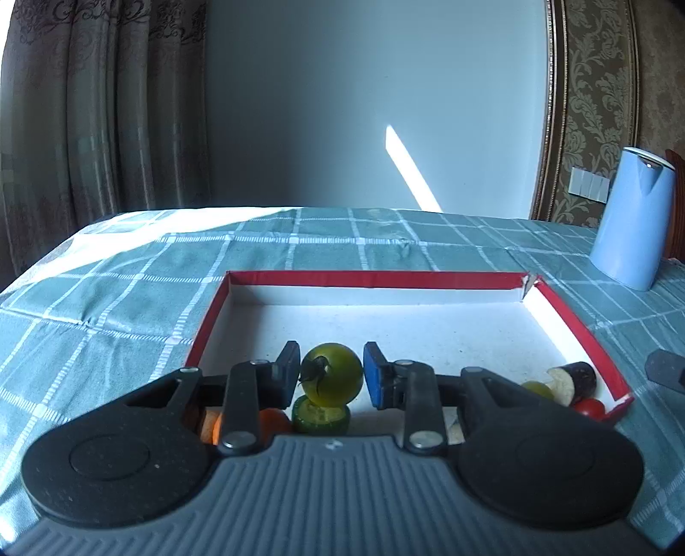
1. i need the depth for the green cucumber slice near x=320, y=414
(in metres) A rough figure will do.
0.15
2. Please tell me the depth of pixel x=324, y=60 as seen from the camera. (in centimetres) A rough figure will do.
90
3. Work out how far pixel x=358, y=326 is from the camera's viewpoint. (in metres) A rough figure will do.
0.26
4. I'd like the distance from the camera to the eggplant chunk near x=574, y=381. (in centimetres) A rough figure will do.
16
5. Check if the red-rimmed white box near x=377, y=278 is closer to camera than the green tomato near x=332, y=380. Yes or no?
No.
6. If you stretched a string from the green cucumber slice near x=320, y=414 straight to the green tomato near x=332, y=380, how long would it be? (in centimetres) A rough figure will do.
3
